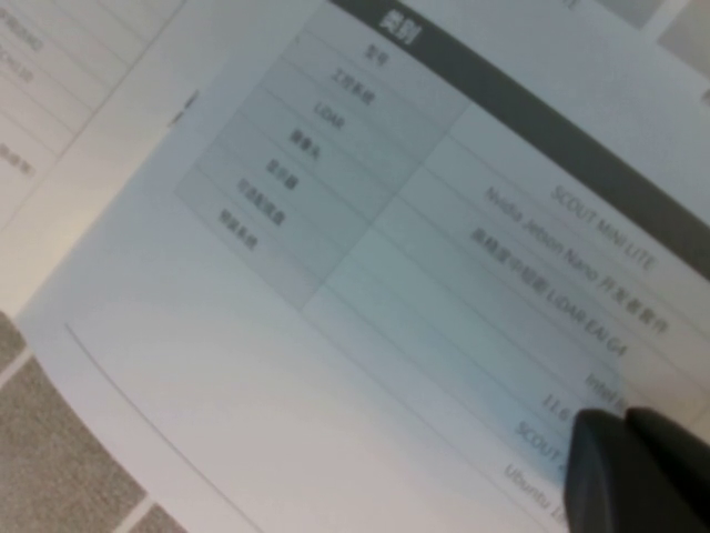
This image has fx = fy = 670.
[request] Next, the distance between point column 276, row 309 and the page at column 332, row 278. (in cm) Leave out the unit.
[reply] 1.4
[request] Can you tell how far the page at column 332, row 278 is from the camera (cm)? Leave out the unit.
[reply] 13.8
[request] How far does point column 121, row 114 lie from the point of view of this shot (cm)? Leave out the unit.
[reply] 15.6
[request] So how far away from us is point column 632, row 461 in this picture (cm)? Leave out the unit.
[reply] 9.6
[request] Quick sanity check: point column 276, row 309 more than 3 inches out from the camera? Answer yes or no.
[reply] yes
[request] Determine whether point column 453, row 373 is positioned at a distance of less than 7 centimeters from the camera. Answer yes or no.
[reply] no
